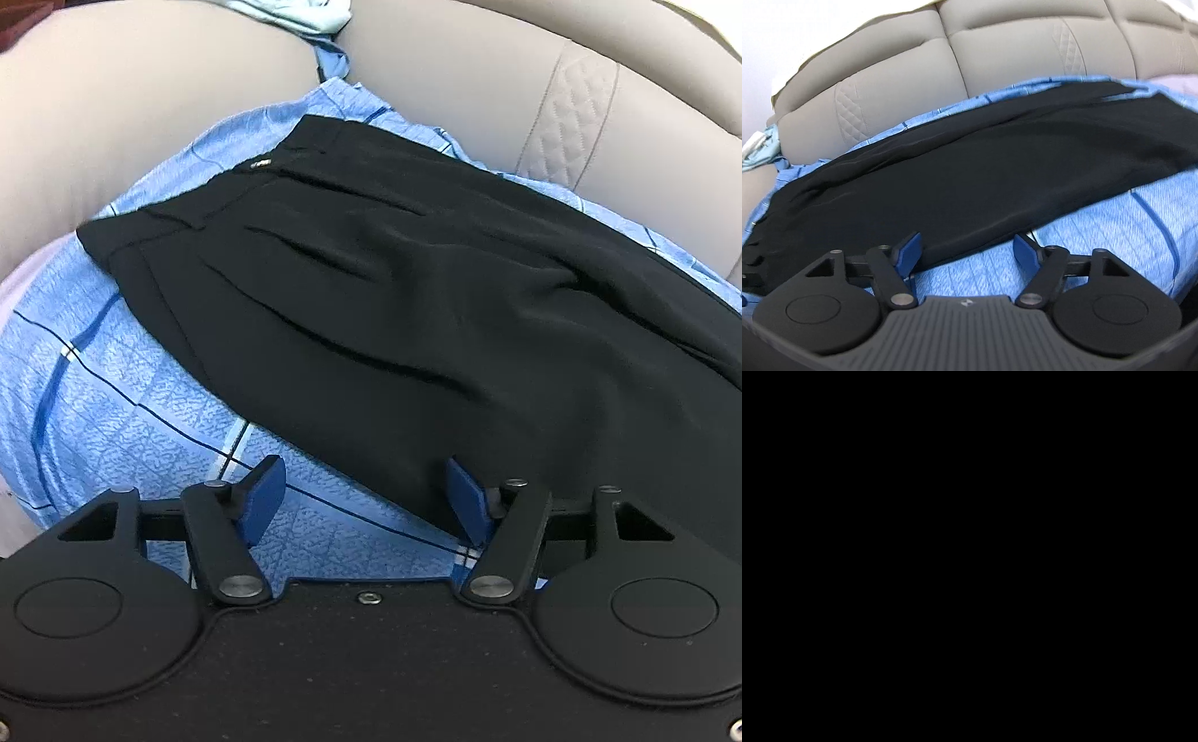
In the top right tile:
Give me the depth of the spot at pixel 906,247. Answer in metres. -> 0.111 metres
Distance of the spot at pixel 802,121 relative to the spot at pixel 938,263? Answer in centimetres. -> 75.3 centimetres
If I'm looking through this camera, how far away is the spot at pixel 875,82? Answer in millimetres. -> 562 millimetres
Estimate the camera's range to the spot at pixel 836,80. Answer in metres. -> 0.567 metres
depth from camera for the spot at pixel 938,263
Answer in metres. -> 0.158 metres
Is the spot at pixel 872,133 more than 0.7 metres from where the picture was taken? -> no
